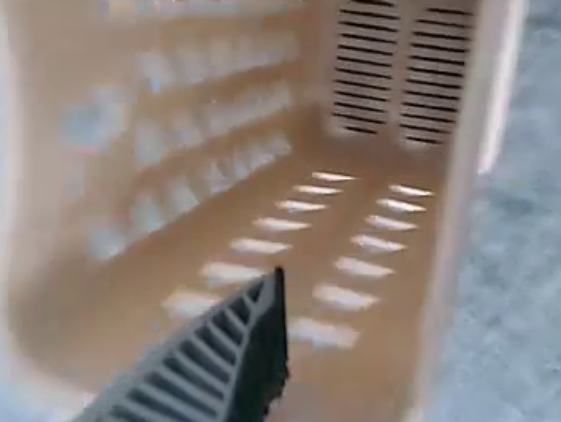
depth reading for point x=396, y=154	25 centimetres
measured depth of point x=544, y=156	22 centimetres
point x=221, y=398 distance from viewpoint	10 centimetres
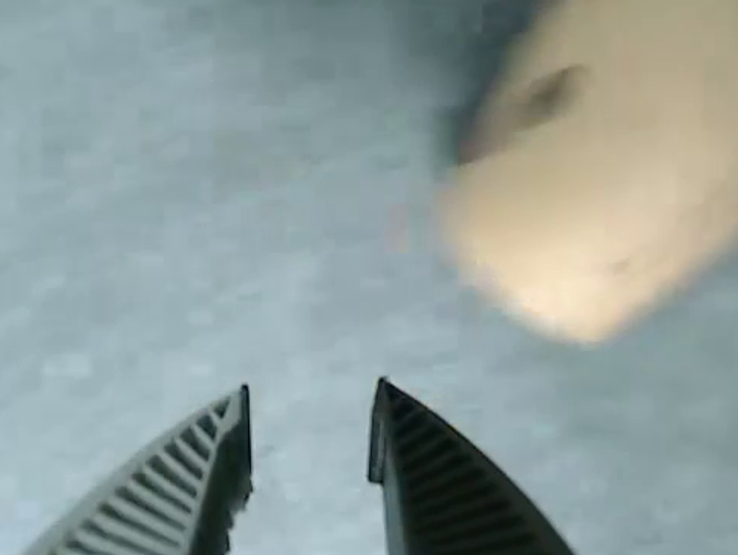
depth reading for point x=55, y=361	21 centimetres
measured depth of point x=294, y=483	23 centimetres
point x=404, y=55 distance from viewpoint	19 centimetres
